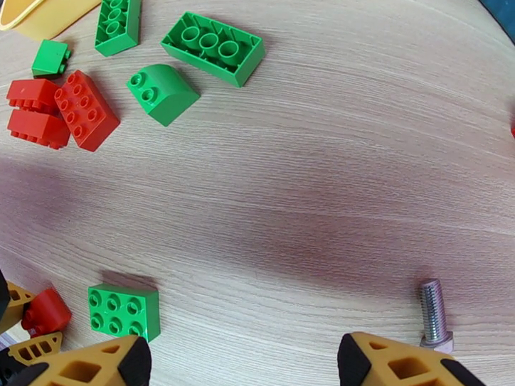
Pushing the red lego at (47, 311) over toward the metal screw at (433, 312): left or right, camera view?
right
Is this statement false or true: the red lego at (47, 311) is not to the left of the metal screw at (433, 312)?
false
